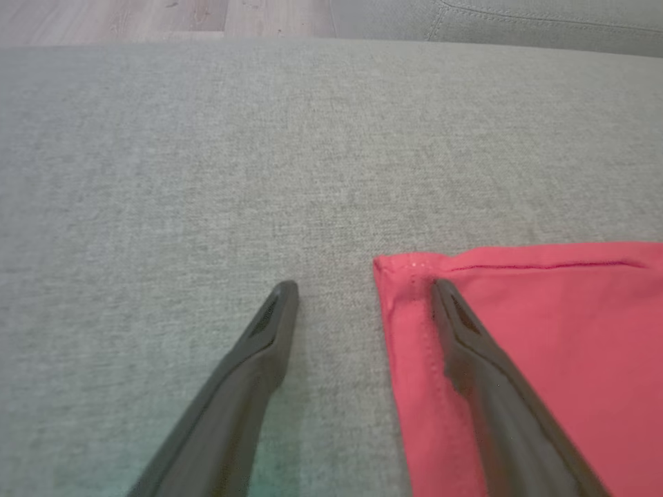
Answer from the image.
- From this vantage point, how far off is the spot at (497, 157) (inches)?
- about 6.0 inches
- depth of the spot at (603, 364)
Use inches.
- about 3.6 inches
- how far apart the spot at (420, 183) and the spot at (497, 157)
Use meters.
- about 0.044 meters
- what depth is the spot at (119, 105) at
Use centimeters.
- about 16.7 centimeters
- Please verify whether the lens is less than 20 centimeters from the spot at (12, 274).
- yep
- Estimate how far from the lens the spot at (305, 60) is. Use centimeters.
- about 19.5 centimeters
